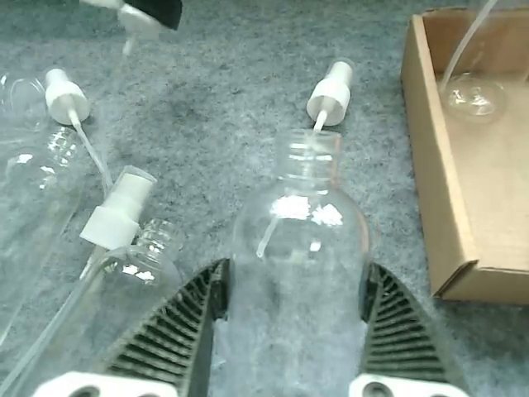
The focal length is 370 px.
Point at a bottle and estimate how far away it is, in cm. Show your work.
Pixel: (300, 243)
Edge pixels: (233, 260), (362, 268)
Size in the image = sqrt((362 - 233)^2 + (268 - 260)^2) = 129 px
Actual size ≈ 4.0 cm
Distance = focal length * actual size / size in the image = 370 * 4.0 / 129 = 11.5 cm
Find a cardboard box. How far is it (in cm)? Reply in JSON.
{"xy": [471, 165], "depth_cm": 20.4}
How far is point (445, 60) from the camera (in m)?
0.230
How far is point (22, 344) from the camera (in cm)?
17.2
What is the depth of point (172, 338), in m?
0.089
